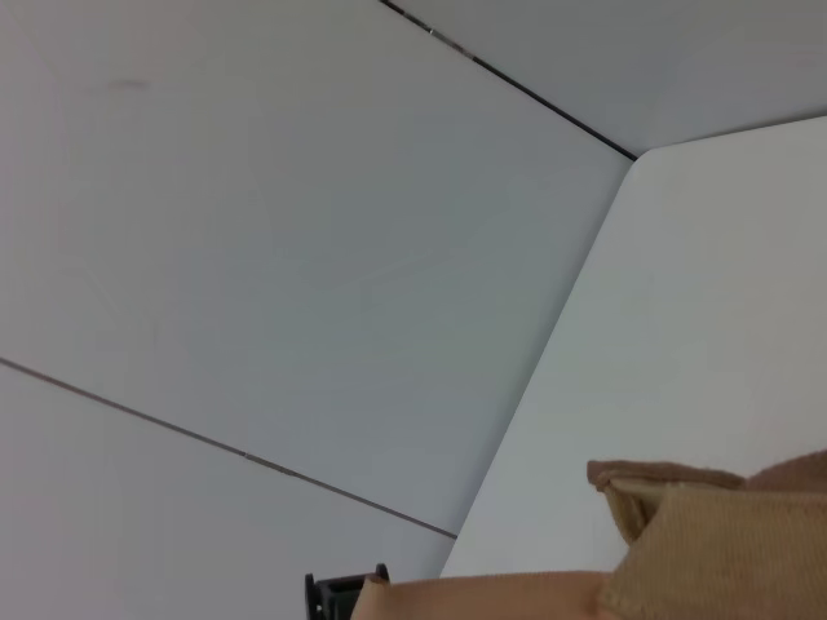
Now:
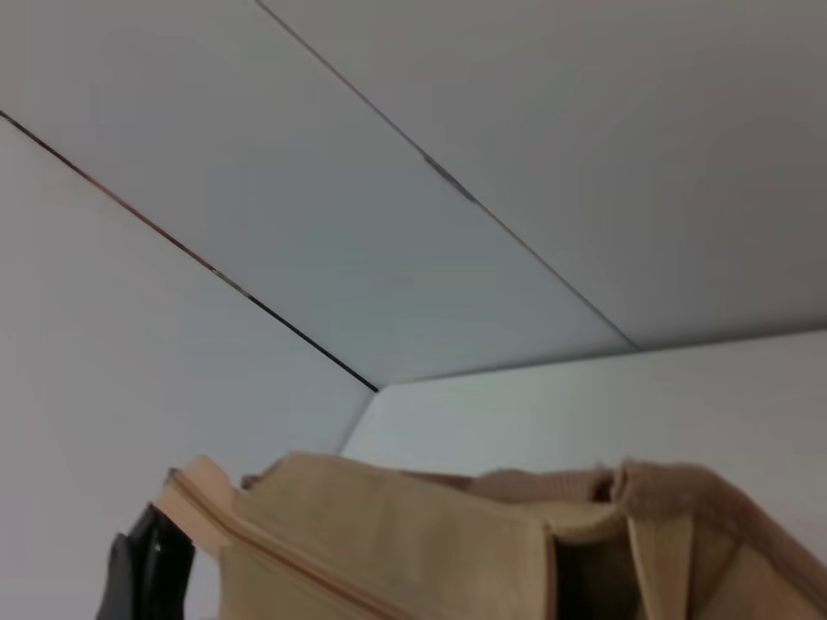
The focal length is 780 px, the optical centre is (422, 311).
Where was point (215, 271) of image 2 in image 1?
[430, 31]
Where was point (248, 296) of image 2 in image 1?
[473, 57]
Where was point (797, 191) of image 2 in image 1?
out of view
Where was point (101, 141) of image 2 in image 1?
out of view
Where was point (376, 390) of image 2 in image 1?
[634, 159]
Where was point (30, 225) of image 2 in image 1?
[218, 0]
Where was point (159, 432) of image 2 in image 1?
[395, 231]
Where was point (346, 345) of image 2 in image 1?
[601, 105]
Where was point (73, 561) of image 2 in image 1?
[330, 373]
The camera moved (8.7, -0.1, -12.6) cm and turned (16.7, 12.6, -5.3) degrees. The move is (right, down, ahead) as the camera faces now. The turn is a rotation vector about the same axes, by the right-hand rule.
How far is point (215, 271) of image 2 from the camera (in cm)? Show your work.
In image 1: (430, 31)
Lens distortion: small
With the camera's turn undone = (430, 31) rotated by (-16.7, -12.6, 5.3) degrees = (274, 261)
Shift in x = 274 - 215 = 59 px
Pixels from centre = 274 - 422 = -148 px
Depth = (focal length * move right - pixels from centre * move ahead) / shift = (780 * 8.7 - (-148) * (-12.6)) / 59 = (6786 - 1864.8) / 59 = 4921.2 / 59 = 83.4 cm
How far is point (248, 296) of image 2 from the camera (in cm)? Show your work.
In image 1: (473, 57)
Lens distortion: small
With the camera's turn undone = (473, 57) rotated by (-16.7, -12.6, 5.3) degrees = (313, 290)
Shift in x = 313 - 248 = 65 px
Pixels from centre = 313 - 422 = -109 px
Depth = (focal length * move right - pixels from centre * move ahead) / shift = (780 * 8.7 - (-109) * (-12.6)) / 65 = (6786 - 1373.4) / 65 = 5412.6 / 65 = 83.3 cm
